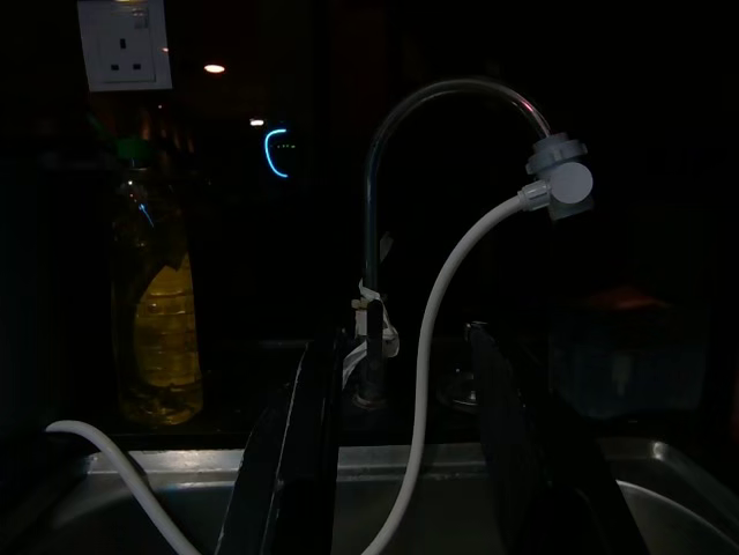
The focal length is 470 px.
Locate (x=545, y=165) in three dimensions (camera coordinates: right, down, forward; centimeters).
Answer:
(13.0, -7.3, 34.8)

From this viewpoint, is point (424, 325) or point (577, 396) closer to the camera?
point (424, 325)

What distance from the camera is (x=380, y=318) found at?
0.410 metres

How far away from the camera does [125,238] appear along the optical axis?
42.6cm

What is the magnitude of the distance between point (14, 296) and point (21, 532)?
18.5 cm

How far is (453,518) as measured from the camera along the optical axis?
413 mm

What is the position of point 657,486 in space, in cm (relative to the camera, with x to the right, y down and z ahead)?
(24.3, 18.8, 39.3)

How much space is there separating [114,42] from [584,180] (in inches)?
17.72

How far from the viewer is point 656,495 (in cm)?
38.5

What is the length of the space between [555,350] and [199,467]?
36.3 centimetres

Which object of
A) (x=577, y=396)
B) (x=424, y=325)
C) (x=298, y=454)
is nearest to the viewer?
(x=298, y=454)

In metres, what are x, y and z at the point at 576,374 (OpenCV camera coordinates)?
(0.201, 0.106, 0.454)

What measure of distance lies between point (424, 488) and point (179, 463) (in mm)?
220

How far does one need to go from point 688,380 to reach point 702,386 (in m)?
0.017

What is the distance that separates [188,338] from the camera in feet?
1.475

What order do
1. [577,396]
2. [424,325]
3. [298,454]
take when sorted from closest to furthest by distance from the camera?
[298,454], [424,325], [577,396]

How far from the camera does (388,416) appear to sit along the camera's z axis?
1.493ft

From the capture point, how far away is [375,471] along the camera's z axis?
0.419 m

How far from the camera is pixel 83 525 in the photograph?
370 millimetres

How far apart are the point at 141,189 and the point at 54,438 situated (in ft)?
0.790

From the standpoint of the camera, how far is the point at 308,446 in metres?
0.069

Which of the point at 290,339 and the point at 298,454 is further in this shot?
the point at 290,339

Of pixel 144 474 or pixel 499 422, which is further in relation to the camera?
pixel 144 474
